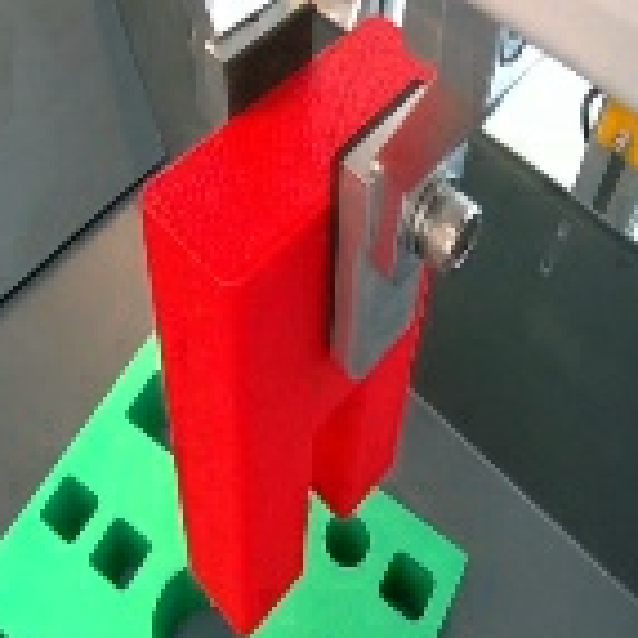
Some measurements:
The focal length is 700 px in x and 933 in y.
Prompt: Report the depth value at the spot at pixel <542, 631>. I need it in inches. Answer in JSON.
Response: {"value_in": 17.0}

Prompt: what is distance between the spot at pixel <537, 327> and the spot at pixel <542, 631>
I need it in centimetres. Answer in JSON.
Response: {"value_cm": 14.3}

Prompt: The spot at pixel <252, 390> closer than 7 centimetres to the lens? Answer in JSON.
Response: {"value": false}

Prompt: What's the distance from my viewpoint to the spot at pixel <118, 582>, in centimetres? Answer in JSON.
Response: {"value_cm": 41.9}

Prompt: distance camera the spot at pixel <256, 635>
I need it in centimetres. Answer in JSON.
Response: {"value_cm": 36.7}

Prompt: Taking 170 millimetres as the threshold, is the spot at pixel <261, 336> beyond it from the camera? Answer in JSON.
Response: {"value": false}

